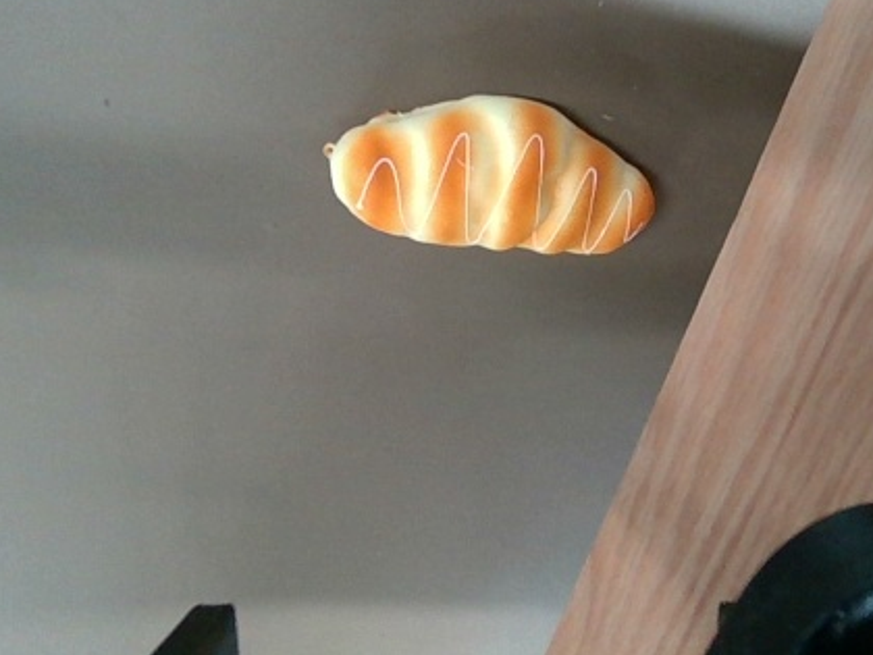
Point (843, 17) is 181 mm above the table.
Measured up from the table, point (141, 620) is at 0 mm.
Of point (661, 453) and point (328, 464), point (661, 453) is higher.
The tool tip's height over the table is 208 mm.
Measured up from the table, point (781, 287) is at 196 mm.
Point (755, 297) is 190 mm above the table.
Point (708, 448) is 195 mm above the table.
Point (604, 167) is 27 mm above the table.
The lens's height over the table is 323 mm.
